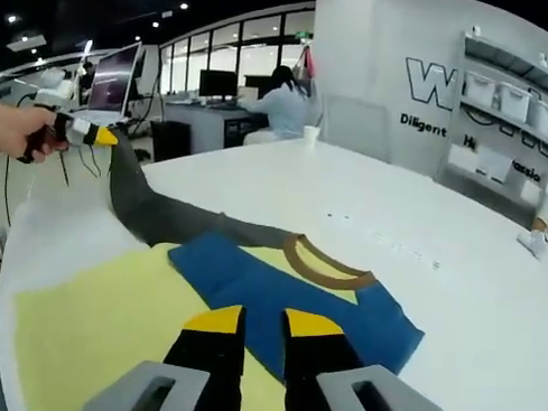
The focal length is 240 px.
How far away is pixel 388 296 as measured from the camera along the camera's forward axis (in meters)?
0.269

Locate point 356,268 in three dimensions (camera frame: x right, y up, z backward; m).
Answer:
(0.121, -0.091, -0.321)

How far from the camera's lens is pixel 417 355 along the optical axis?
0.616 ft

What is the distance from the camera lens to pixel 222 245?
0.329 meters

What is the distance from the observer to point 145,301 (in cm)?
22.2

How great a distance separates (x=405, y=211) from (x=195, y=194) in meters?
0.481

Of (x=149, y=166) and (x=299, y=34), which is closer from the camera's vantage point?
(x=149, y=166)

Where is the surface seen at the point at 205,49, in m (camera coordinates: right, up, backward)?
(-1.480, 3.496, -4.318)

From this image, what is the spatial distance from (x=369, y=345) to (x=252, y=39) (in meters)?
4.621

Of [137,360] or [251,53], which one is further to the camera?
[251,53]

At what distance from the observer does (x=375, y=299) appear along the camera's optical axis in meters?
0.263

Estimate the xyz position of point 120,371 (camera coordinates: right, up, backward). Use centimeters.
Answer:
(-13.6, -15.3, -14.2)

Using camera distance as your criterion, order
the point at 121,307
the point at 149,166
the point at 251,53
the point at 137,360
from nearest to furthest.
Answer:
the point at 137,360 → the point at 121,307 → the point at 149,166 → the point at 251,53

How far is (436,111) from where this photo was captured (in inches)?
73.06

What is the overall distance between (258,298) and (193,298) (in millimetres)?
74

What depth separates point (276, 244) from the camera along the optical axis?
0.349 meters

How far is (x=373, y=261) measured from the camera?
338mm

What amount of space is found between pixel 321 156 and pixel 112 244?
2.403 feet

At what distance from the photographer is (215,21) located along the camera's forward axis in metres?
3.663

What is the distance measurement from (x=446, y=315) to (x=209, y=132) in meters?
2.363

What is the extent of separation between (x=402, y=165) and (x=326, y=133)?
1.603 metres

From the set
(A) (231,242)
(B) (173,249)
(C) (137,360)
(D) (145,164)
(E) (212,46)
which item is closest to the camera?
(C) (137,360)

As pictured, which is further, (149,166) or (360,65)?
(360,65)
